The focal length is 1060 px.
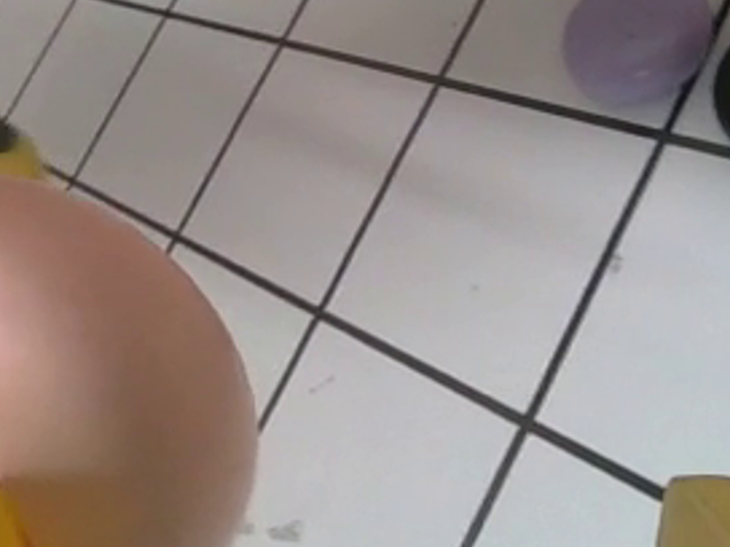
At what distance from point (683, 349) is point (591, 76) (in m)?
0.093

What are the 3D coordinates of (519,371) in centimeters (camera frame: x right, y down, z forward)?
(4.8, 3.0, 34.1)

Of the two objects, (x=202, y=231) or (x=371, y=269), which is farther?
(x=202, y=231)

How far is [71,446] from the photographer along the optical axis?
0.294ft

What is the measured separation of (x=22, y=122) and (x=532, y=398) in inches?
14.91

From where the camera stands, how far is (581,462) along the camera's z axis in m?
0.319

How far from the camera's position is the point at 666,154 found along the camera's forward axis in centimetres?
33.6

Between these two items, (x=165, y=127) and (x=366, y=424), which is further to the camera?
(x=165, y=127)

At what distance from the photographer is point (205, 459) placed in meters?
0.095

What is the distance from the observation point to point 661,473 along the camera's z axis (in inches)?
11.93

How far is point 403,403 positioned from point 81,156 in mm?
261

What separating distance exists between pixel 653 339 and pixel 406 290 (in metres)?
0.094

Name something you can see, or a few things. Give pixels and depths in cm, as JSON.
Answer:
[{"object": "case", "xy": [38, 392], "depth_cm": 8.8}]

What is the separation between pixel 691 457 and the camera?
0.984 feet

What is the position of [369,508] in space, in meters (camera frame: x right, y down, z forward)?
(0.001, 0.076, 0.357)

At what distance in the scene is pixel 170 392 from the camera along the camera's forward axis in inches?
3.61

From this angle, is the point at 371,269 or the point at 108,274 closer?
the point at 108,274

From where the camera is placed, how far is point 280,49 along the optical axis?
0.474 m
